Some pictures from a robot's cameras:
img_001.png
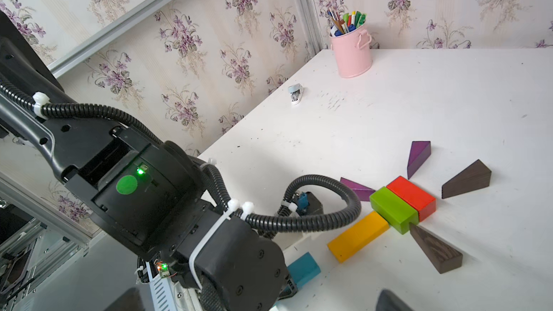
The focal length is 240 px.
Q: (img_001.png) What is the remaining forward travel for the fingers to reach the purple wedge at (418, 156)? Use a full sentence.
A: In the gripper's forward direction, the gap from the tips to the purple wedge at (418, 156) measures 29.7 cm.
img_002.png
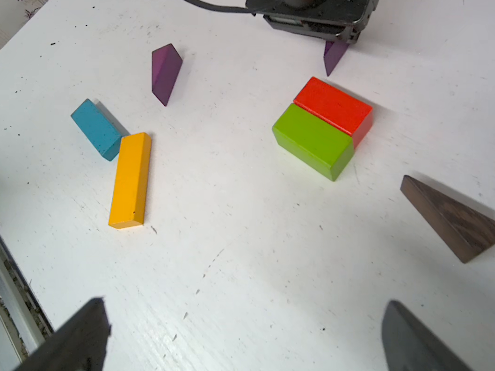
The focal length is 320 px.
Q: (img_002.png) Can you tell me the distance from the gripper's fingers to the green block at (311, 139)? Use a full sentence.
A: The straight-line distance between the gripper tips and the green block at (311, 139) is 17.9 cm.
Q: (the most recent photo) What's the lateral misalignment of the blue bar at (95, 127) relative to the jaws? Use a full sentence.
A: The horizontal offset in the image from the tool tip to the blue bar at (95, 127) is 16.5 cm to the left.
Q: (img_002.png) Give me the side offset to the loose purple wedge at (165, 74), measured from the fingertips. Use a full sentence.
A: The side offset from the fingertips to the loose purple wedge at (165, 74) works out to 8.3 cm to the left.
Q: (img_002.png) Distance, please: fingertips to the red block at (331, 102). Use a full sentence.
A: The red block at (331, 102) is located 20.3 cm from the end effector's fingertips.
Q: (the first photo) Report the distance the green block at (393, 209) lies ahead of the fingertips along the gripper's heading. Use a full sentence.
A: The axial distance from the jaws to the green block at (393, 209) is 22.3 cm.
